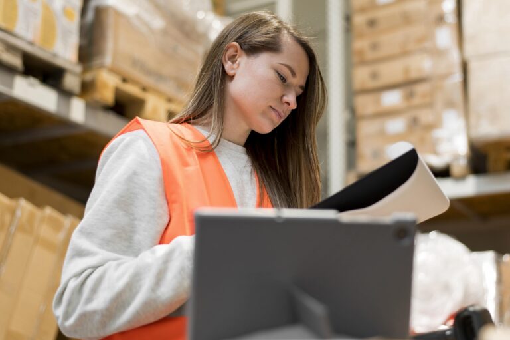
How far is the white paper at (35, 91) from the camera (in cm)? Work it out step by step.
Edges: (12, 82), (57, 102)
Actual size ≈ 25.1 cm
Size in pixels = √((57 − 12)² + (102 − 82)²) = 49 px
Focal length ≈ 620 px
Depth = focal length × actual size ÷ size in pixels = 620 × 25.1 ÷ 49 = 317.6 cm
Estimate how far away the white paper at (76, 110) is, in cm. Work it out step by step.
Edges: (78, 97), (76, 123)
Actual size ≈ 14.3 cm
Size in pixels = √((78 − 76)² + (123 − 97)²) = 26 px
Depth = focal length × actual size ÷ size in pixels = 620 × 14.3 ÷ 26 = 341.0 cm
